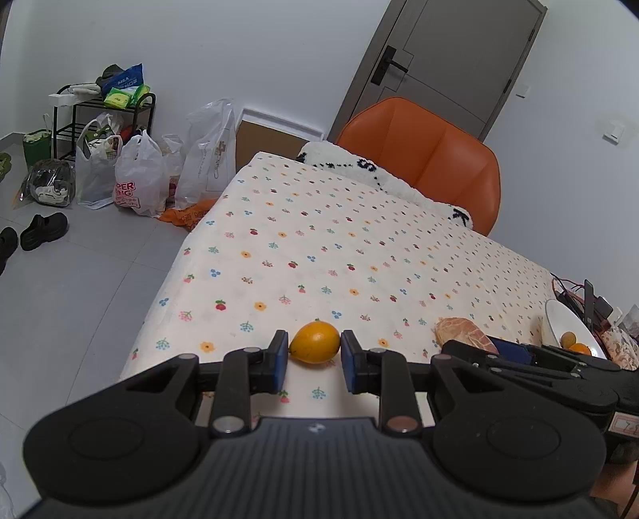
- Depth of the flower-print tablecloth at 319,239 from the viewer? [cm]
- Close to 27.8 centimetres.
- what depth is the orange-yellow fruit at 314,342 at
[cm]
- About 15.4 centimetres.
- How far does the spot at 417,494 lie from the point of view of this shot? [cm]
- I'd say 3.8 centimetres.
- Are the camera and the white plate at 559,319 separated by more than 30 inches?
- No
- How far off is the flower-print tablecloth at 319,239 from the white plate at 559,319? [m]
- About 0.371 metres.
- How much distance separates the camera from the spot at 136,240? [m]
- I'd estimate 1.149 metres.
